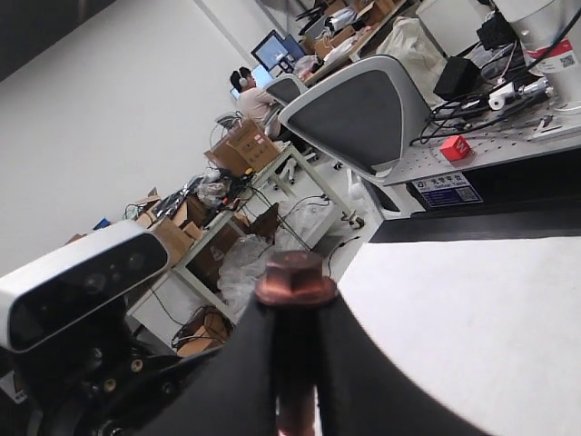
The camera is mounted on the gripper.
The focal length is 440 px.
[request] From the camera's point of view, is the spot at pixel (x=106, y=169) or the spot at pixel (x=260, y=349) farther away?
[reply] The spot at pixel (x=106, y=169)
[request] How far back from the lens is the spot at pixel (x=20, y=146)? Use meters.
[reply] 3.27 m
[request] Find the depth of the spot at pixel (x=265, y=228). Use meters.
[reply] 2.88 m
[request] What's the range from the camera to the spot at pixel (x=310, y=241)? Use meters.
[reply] 2.70 m
